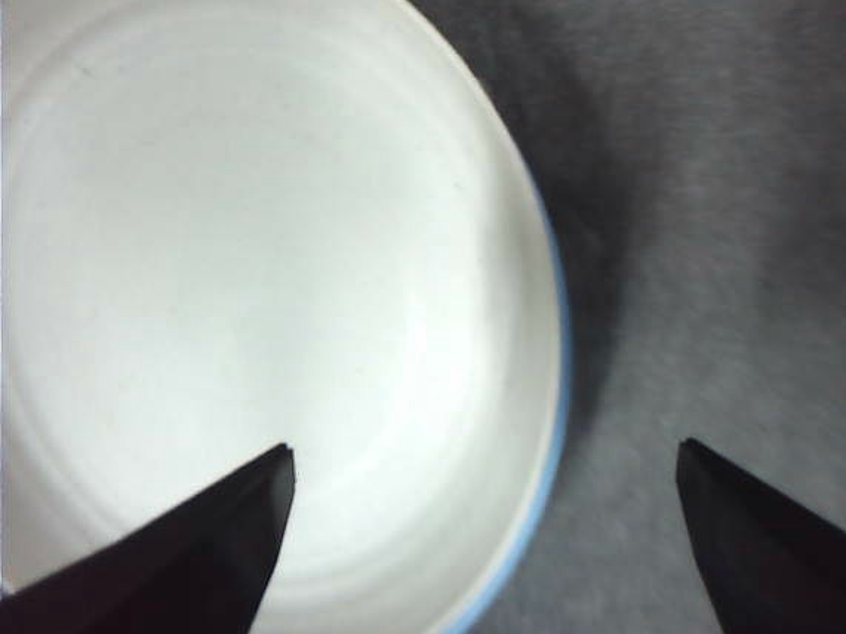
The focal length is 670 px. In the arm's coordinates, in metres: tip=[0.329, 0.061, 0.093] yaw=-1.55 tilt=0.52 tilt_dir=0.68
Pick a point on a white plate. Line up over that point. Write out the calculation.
White plate: pixel (277, 234)
Where the gripper would land: (544, 431)
Offset right in the image ~ -0.085 m
Offset up in the image ~ 0.053 m
Image right, in the arm's axes = (cos(yaw), sin(yaw)) = (cos(-1.55), sin(-1.55)) = (0.021, -1.000)
Image up, in the arm's axes = (-sin(yaw), cos(yaw)) = (1.000, 0.021)
Move = offset right * image right + offset up * image up = -0.085 * (0.021, -1.000) + 0.053 * (1.000, 0.021) = (0.051, 0.086) m
Target = tip + move = (0.329, 0.061) + (0.051, 0.086) = (0.380, 0.147) m
Distance to move = sqrt(0.051**2 + 0.086**2) = 0.100 m
Lined up before moving (within 0.02 m)? 0.100 >= 0.02, so no
